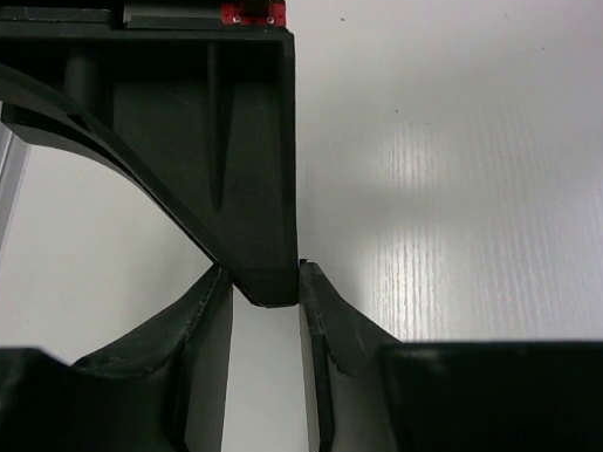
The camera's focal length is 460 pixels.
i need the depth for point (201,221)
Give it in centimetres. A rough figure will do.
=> I'd estimate 13 centimetres.
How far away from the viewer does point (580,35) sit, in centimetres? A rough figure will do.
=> The camera is 35 centimetres from point (580,35).
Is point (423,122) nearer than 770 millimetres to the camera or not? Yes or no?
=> yes
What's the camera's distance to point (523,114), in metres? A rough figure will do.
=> The depth is 0.34 metres.
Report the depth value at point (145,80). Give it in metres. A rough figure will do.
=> About 0.13 metres.
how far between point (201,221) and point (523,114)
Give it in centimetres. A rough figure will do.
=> Around 29 centimetres.
